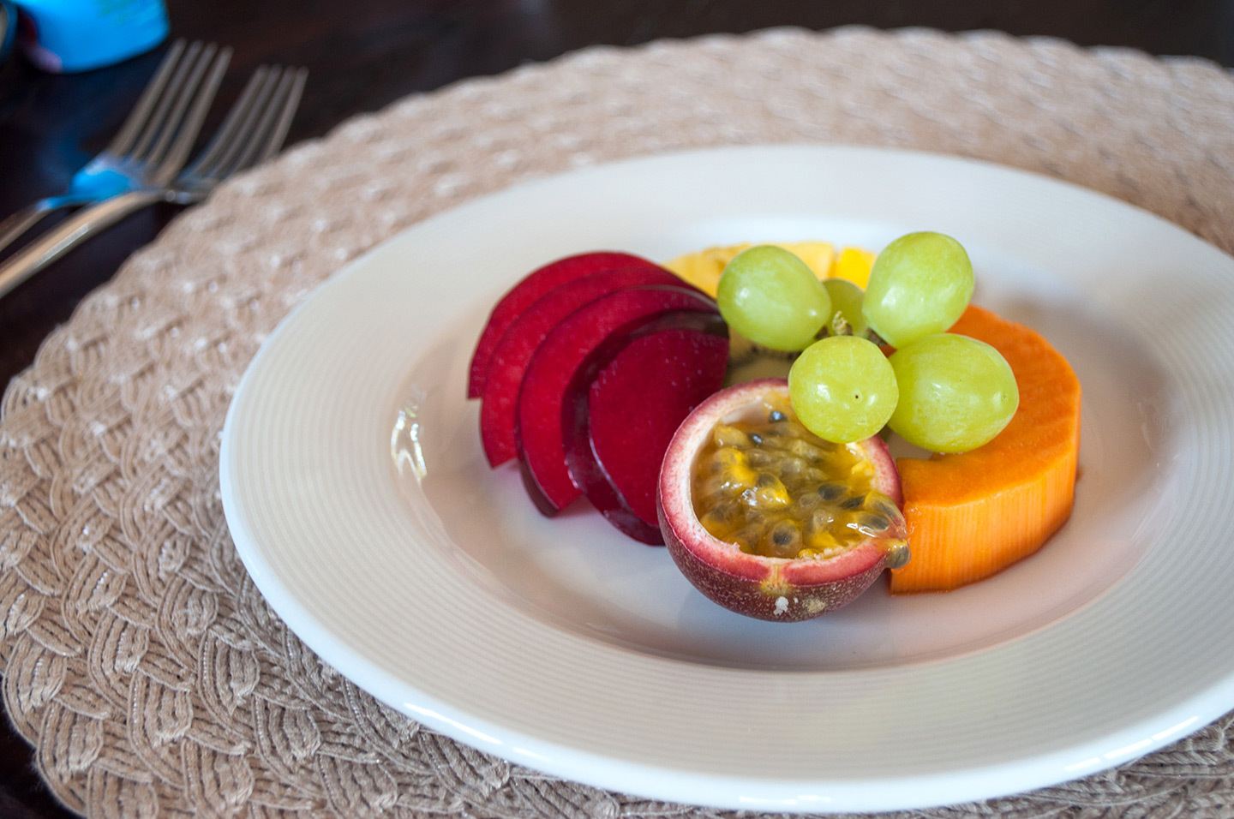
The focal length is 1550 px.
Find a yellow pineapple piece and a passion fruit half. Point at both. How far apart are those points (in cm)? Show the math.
Yellow pineapple piece: pixel (721, 257), depth ≈ 44.1 cm
Passion fruit half: pixel (777, 507), depth ≈ 34.4 cm
Difference across the image ≈ 6.5 cm
Depth difference = 44.1 - 34.4 = 9.7 cm
Straight-line distance = sqrt(difference across the image^2 + depth difference^2) = sqrt(6.5^2 + 9.7^2) = 11.7 cm
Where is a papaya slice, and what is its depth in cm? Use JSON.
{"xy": [997, 473], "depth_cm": 35.8}
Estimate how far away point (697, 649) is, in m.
0.35
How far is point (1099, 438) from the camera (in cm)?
39.7
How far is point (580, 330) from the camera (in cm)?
39.9
